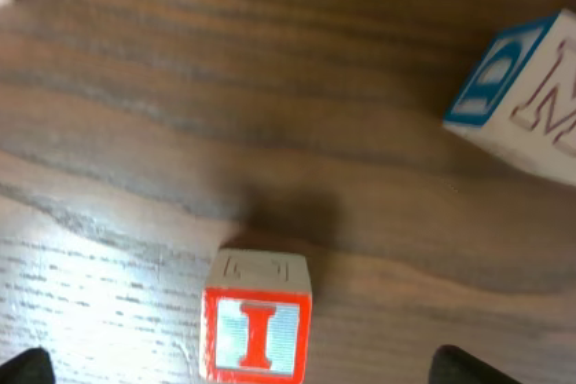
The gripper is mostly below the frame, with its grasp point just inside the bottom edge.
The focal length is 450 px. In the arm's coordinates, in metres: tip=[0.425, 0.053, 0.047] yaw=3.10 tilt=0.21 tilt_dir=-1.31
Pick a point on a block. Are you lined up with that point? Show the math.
Block: pixel (564, 88)
Where the gripper would land: (241, 322)
Gap right in the image ≈ 0.074 m
Gap up in the image ≈ 0.061 m
Image right, in the arm's axes = (cos(yaw), sin(yaw)) = (cos(3.10), sin(3.10)) = (-0.999, 0.042)
Image up, in the arm's axes = (-sin(yaw), cos(yaw)) = (-0.042, -0.999)
Move = gap right · image right + gap up · image up = 0.074 · (-0.999, 0.042) + 0.061 · (-0.042, -0.999) = (-0.076, -0.058) m
Target = tip + move = (0.425, 0.053) + (-0.076, -0.058) = (0.349, -0.005) m
Length of the move = √((-0.076)² + (-0.058)²) = 0.096 m
Lined up (within 0.02 m)? 0.096 ≥ 0.02, so no
